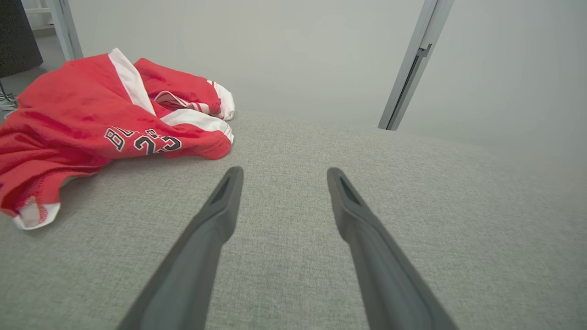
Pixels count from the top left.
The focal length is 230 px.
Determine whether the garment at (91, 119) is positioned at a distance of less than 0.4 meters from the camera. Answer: yes
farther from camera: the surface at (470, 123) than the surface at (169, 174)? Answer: yes
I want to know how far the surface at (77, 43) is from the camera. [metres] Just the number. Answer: 0.673
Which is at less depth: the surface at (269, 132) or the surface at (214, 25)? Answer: surface at (269, 132)
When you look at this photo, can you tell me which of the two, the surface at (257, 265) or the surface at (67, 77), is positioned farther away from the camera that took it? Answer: surface at (67, 77)
